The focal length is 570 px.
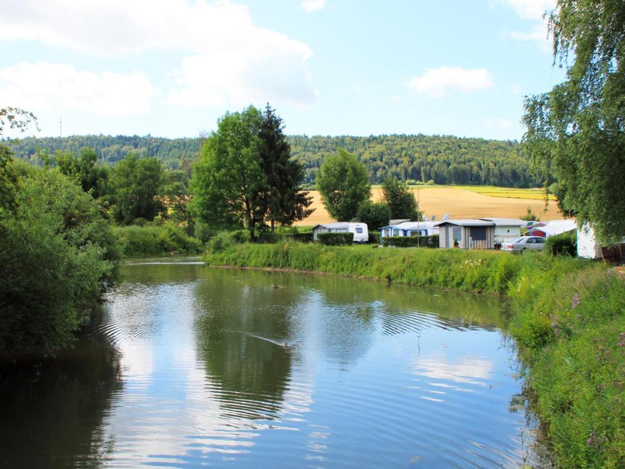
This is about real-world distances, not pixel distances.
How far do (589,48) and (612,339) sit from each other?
8235 millimetres

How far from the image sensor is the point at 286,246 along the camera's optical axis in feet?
139

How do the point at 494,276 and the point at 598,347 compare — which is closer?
the point at 598,347

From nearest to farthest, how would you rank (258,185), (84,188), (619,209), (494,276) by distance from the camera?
(619,209) → (494,276) → (258,185) → (84,188)

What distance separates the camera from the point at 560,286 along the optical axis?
14.8 meters

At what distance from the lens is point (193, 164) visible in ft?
167

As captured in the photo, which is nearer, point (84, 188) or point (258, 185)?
point (258, 185)

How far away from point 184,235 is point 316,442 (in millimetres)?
56832

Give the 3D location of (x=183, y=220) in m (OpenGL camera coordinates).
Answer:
(-16.02, 1.77, -71.22)

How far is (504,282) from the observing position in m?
26.1

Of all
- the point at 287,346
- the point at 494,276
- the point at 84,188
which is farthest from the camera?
the point at 84,188

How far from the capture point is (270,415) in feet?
34.2

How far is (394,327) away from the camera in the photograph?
63.0 ft

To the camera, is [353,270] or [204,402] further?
[353,270]

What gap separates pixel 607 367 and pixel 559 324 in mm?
4343

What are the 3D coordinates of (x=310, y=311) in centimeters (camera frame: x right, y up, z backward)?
(-9, -306, -2277)

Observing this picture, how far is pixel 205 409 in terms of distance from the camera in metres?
10.8

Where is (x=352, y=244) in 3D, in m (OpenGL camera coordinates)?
(3.68, -0.96, -52.38)

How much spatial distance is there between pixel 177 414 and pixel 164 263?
130 ft

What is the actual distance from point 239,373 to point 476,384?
5.38 m

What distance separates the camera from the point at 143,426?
9.89 metres

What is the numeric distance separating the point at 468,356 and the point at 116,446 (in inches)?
368

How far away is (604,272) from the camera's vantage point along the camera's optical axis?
13.7 meters
